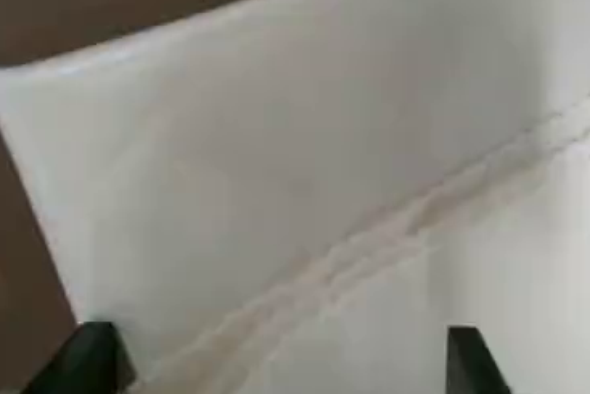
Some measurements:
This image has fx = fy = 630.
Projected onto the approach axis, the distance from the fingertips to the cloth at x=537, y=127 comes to 4 centimeters.
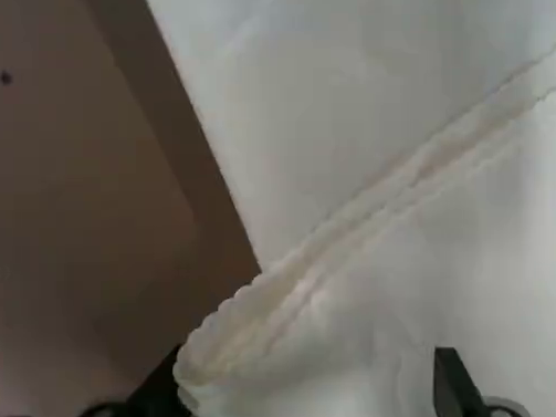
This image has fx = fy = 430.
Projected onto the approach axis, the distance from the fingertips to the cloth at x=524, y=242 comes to 3 centimeters.
